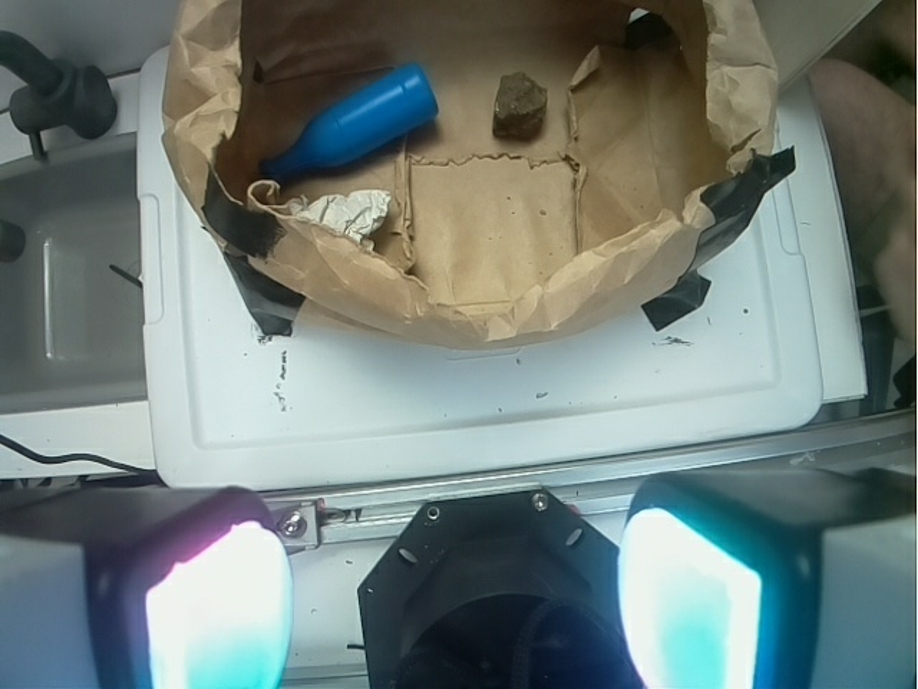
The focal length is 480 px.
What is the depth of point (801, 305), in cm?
28.0
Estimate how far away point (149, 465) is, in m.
0.289
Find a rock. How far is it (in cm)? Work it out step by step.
Pixel: (519, 105)
Opposite edges: (516, 139), (524, 74)
Apparent size = √((524 − 516)² + (139 − 74)²) = 65 px
Physical size ≈ 3.7 cm
Depth = focal length × physical size / apparent size = 480 × 3.7 / 65 = 27.3 cm
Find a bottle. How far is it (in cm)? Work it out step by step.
Pixel: (344, 125)
Opposite edges: (268, 174), (429, 86)
Apparent size = √((429 − 268)² + (174 − 86)²) = 183 px
Physical size ≈ 11.0 cm
Depth = focal length × physical size / apparent size = 480 × 11.0 / 183 = 28.9 cm
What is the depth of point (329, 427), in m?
0.284
